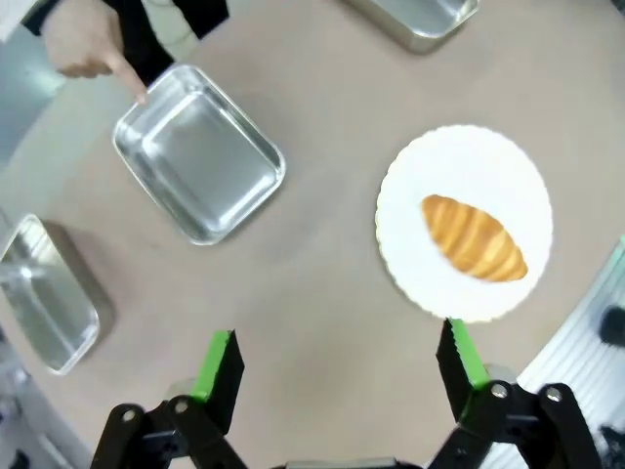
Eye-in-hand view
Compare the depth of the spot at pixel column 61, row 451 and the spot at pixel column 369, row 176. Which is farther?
The spot at pixel column 61, row 451.

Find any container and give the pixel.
column 200, row 166

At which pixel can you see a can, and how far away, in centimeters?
Not in the image.

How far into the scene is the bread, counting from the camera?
Around 34.6 centimeters.

